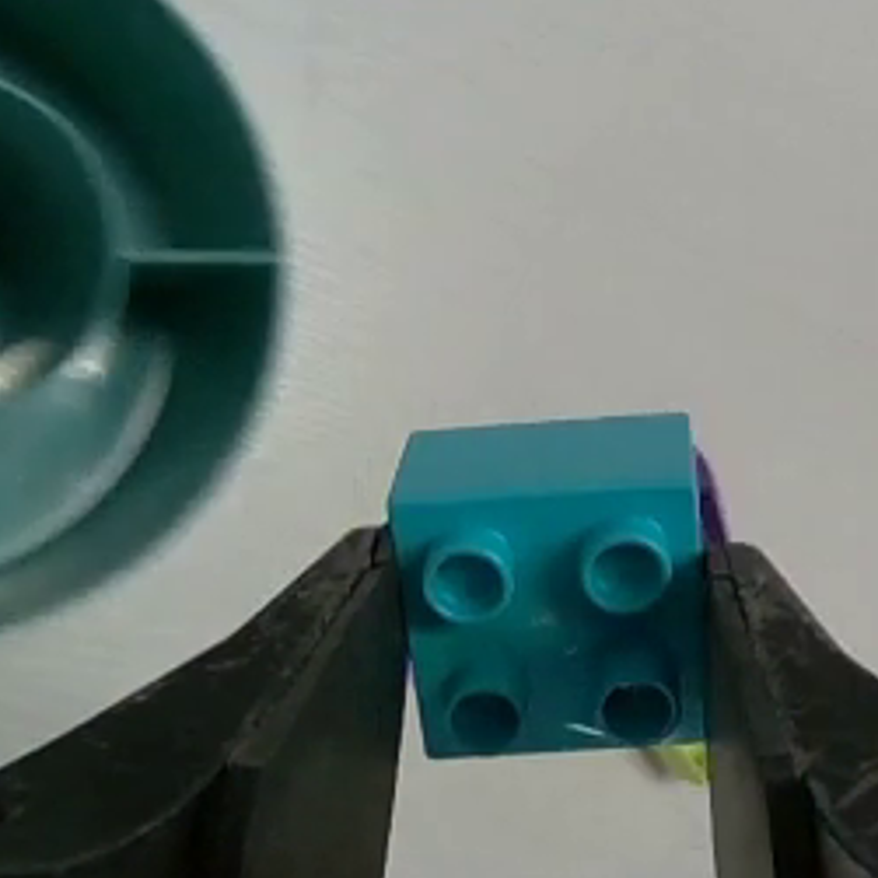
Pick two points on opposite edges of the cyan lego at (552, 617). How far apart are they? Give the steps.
Real span ≈ 3.6 cm
Edge pixels: (538, 426), (563, 750)
Span in pixels = sqrt((563 - 538)^2 + (750 - 426)^2) = 325 px
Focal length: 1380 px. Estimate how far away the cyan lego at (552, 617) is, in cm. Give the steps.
Distance from the camera = focal length * real span / span in pixels = 1380 * 3.6 / 325 = 15.3 cm
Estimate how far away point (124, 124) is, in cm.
31.9
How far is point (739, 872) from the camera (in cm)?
10.7
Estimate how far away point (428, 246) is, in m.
0.431
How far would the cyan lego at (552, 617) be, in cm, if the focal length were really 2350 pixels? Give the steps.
Distance from the camera = focal length * real span / span in pixels = 2350 * 3.6 / 325 = 26.0 cm
